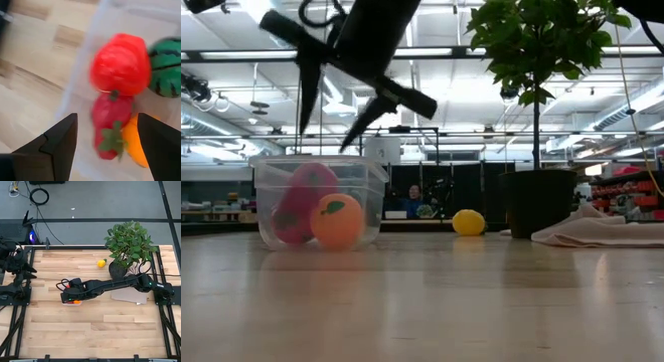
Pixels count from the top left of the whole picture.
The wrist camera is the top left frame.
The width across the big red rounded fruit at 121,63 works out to 2.1 in.
